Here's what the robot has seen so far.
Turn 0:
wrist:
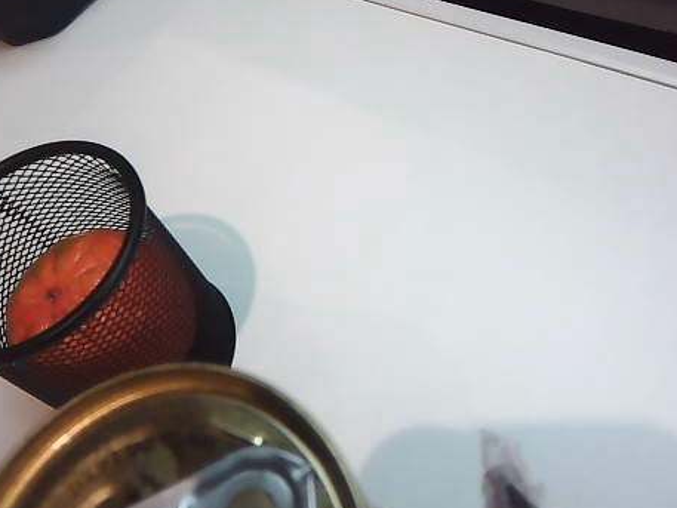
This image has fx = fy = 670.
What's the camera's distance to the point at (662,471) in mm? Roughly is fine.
It's 236 mm away.
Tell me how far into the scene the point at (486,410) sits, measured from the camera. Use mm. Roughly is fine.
The depth is 260 mm.
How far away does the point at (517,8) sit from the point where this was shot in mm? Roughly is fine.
The depth is 367 mm.
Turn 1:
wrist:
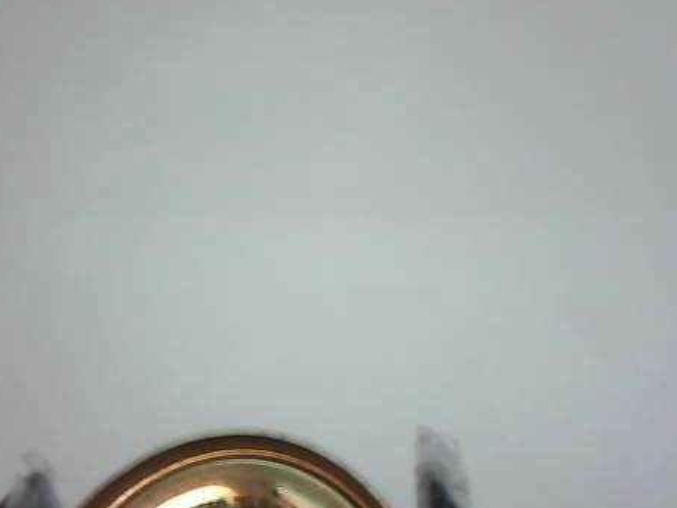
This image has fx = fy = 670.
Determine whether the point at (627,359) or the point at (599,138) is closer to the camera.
I'd say the point at (627,359).
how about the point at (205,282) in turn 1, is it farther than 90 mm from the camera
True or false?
true
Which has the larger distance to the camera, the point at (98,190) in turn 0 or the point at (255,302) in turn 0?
That's the point at (255,302) in turn 0.
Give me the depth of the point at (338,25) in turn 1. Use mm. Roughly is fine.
Approximately 286 mm.
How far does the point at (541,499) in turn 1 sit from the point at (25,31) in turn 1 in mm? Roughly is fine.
Looks like 292 mm.
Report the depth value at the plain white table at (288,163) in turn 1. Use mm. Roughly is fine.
It's roughly 234 mm from the lens.
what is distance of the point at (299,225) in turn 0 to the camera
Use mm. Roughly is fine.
327 mm.
